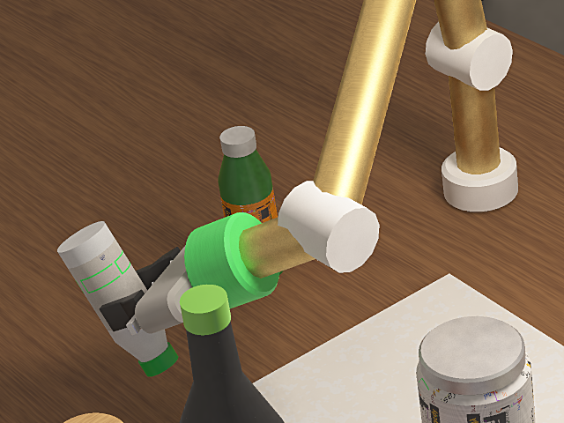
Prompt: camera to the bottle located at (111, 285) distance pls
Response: 1.58 m

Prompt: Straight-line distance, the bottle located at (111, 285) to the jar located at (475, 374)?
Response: 0.33 m

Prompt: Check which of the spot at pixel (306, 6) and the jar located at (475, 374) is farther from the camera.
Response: The spot at pixel (306, 6)

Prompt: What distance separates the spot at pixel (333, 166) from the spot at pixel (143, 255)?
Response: 0.38 m

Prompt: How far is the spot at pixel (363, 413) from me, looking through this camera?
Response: 1.60 m

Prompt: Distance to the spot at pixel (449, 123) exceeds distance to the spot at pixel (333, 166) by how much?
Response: 0.46 m

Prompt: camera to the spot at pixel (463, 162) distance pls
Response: 1.81 m

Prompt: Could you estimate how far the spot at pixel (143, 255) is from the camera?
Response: 1.83 m

